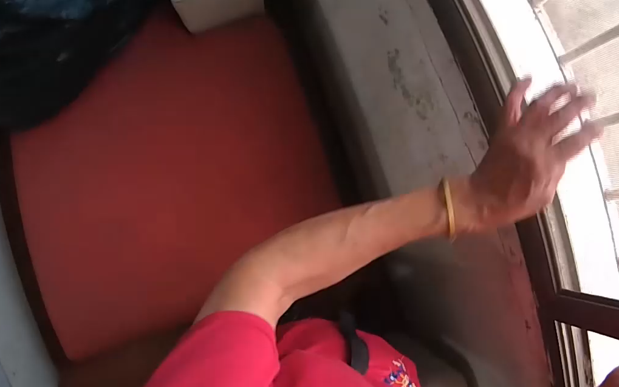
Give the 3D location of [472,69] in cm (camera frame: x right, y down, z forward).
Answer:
(18.9, -15.5, 40.8)

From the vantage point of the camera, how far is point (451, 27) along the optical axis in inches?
16.37

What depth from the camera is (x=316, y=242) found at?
12.30 inches

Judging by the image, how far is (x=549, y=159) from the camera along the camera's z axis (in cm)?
25.7

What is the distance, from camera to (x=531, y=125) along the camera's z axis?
272 mm

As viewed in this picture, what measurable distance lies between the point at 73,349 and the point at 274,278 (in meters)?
0.89

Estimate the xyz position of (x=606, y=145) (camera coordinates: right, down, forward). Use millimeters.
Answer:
(464, -96, 461)

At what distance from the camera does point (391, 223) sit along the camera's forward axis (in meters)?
0.32

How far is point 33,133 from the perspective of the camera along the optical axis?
822 millimetres

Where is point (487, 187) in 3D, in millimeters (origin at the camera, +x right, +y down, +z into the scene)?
(153, -9, 302)

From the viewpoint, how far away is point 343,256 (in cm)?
31.7

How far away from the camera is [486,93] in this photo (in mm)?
396

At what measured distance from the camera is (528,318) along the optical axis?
0.44 metres
